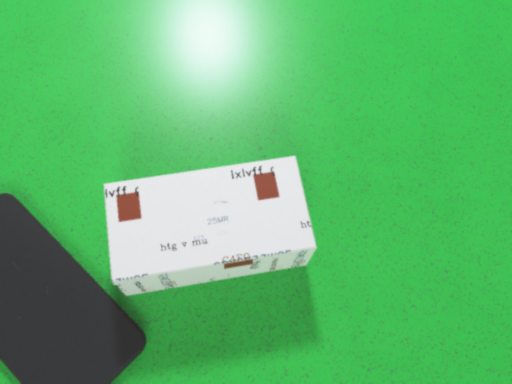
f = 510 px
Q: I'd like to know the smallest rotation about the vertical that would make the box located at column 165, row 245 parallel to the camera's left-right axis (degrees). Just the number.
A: 10
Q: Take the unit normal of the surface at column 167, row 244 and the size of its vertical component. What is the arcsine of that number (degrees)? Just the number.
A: 90
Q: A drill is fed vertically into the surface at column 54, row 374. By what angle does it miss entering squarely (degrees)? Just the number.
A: 0
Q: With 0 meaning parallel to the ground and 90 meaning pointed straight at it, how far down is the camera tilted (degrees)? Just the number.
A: 69
